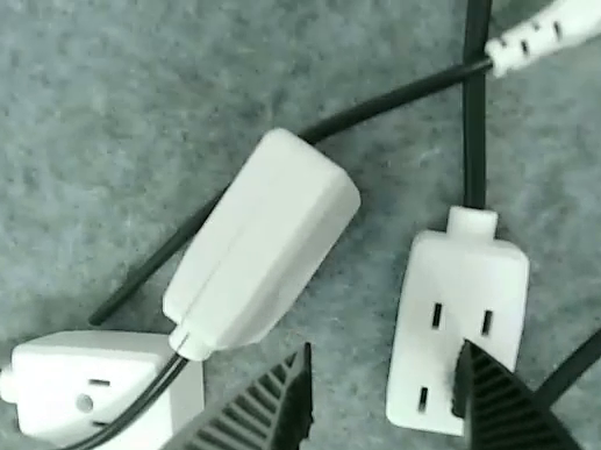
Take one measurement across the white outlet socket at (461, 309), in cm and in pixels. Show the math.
Physical span ≈ 5.5 cm
Edge pixels: (443, 432), (477, 209)
Span in the image = √((477 − 443)² + (432 − 209)²) = 226 px
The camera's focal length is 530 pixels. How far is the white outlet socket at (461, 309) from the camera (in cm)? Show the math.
Depth = focal length × physical span ÷ span in the image = 530 × 5.5 ÷ 226 = 12.9 cm
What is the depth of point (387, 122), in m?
0.12
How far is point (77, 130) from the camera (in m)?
0.13
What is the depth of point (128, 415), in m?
0.14
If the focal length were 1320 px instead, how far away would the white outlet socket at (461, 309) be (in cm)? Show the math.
Depth = focal length × physical span ÷ span in the image = 1320 × 5.5 ÷ 226 = 32.1 cm
